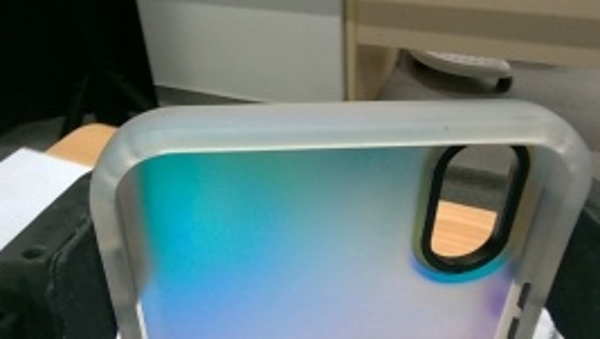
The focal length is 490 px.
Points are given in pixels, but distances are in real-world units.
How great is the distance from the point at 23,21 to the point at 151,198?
1.52 meters

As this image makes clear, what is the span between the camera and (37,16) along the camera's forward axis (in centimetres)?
135.2

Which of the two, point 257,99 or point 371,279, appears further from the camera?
point 257,99

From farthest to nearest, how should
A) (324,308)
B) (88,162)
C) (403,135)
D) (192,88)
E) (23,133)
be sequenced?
(192,88) → (23,133) → (88,162) → (324,308) → (403,135)

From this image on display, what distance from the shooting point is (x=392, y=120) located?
0.07 metres

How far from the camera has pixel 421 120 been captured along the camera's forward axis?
0.07 meters

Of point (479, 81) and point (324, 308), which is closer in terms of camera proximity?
point (324, 308)

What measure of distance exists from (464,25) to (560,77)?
2.663 feet

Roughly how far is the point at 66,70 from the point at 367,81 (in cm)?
97.7

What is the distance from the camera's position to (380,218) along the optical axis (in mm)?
79

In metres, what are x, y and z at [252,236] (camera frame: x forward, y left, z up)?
(0.078, 0.008, -0.011)

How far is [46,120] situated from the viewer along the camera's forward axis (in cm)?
148.5

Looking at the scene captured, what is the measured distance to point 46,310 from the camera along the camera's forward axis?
64 millimetres

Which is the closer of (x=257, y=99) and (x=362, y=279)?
(x=362, y=279)

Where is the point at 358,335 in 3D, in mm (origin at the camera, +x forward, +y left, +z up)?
(91, -11, -31)

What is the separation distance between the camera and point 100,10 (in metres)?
1.41

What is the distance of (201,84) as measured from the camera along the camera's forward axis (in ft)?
5.92

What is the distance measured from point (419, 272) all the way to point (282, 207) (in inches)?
1.09

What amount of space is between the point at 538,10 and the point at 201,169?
1.36m

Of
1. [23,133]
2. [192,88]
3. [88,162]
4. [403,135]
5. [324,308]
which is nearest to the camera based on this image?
[403,135]

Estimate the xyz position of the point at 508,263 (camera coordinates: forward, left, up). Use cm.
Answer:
(8.4, -3.5, -1.6)

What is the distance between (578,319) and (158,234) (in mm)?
71

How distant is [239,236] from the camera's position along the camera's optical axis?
0.08m
